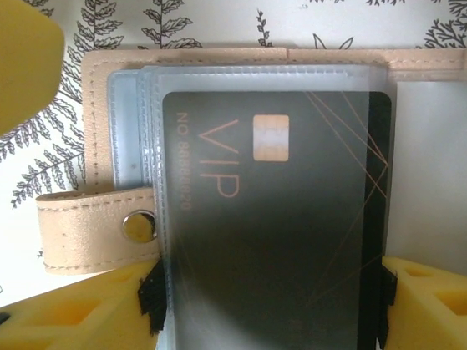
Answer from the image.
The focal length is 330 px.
Operator: How far to the left or right of where the gripper is pointing is the card holder at (83, 237)?
Robot: 4.9 cm to the left, approximately.
Operator: How does the arm need to move the fingertips, in the gripper frame, to reach the dark numbered card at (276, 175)?
Robot: The dark numbered card is 0.2 cm to the right, 3.3 cm up and 0.1 cm back.
Operator: Find the gripper-frame vertical offset from the pointing axis to the card holder at (83, 237).
Robot: Move 1.4 cm up.
